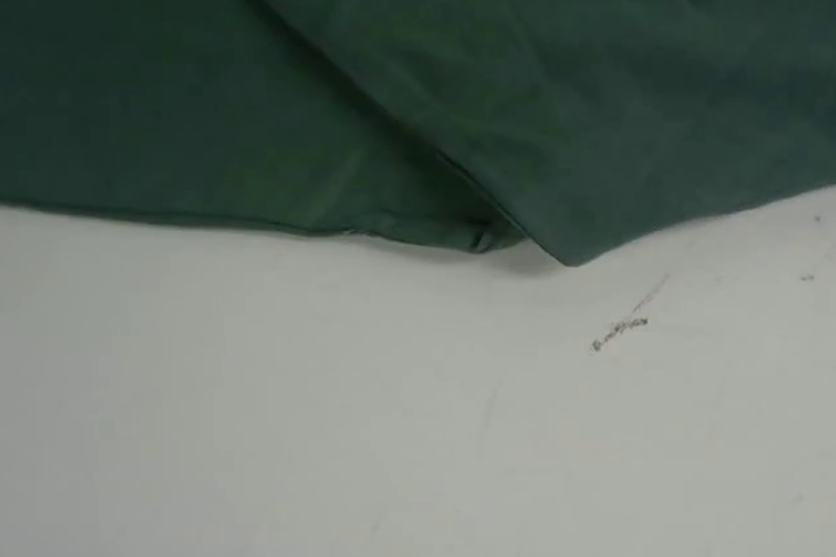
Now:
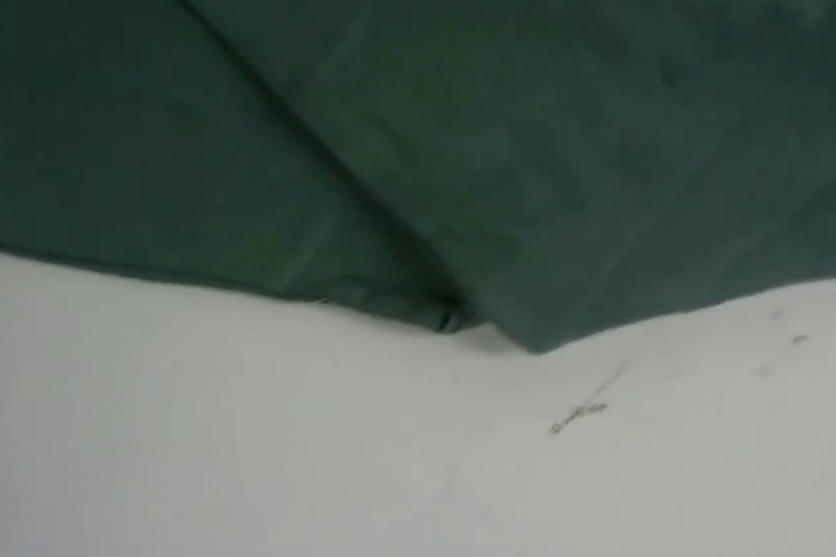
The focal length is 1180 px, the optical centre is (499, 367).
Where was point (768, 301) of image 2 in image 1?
[809, 204]
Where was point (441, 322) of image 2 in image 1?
[473, 243]
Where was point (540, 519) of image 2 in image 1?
[583, 441]
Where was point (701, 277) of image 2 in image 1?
[738, 182]
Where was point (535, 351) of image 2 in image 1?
[571, 264]
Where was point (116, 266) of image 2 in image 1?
[142, 214]
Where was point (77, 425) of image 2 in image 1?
[102, 377]
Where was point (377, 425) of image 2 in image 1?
[410, 357]
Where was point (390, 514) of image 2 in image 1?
[426, 446]
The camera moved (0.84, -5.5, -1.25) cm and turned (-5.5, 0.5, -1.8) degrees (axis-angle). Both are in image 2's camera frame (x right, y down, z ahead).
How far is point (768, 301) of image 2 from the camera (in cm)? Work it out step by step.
Same point in image 1: (809, 204)
Lens distortion: small
Without the rotation = (809, 204) rotated by (5.5, -0.5, 1.8) degrees = (810, 97)
Disparity in y = 97 - 301 = -204 px
Pixels from centre = 97 - 367 = -270 px
Depth = (focal length * move down - pixels from centre * move ahead) / disparity = (1180 * (-5.5) - (-270) * (-1.25)) / (-204) = (-6490 - 337.5) / (-204) = -6827.5 / (-204) = 33.5 cm
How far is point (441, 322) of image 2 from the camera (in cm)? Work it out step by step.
Same point in image 1: (473, 243)
Lens distortion: small
Without the rotation = (473, 243) rotated by (5.5, -0.5, 1.8) degrees = (468, 126)
Disparity in y = 126 - 322 = -196 px
Pixels from centre = 126 - 367 = -241 px
Depth = (focal length * move down - pixels from centre * move ahead) / disparity = (1180 * (-5.5) - (-241) * (-1.25)) / (-196) = (-6490 - 301.25) / (-196) = -6791.25 / (-196) = 34.6 cm
